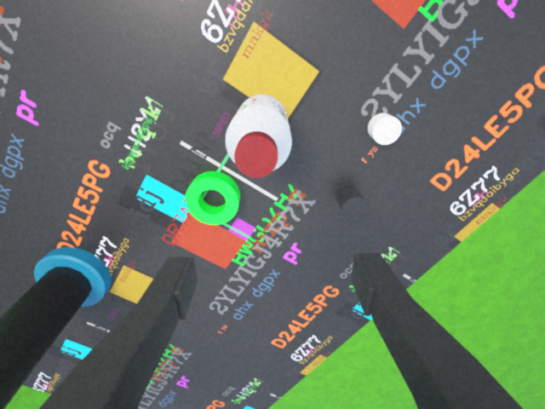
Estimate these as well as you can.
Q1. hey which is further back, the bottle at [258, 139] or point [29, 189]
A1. Point [29, 189]

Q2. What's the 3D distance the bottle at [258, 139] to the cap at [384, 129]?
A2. 15.9 cm

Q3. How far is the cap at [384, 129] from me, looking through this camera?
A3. 29.0 cm

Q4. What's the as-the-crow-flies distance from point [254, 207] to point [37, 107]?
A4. 25.0 cm

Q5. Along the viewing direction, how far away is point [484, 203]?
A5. 34.9 cm

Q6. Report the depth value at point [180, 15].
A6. 26.2 cm

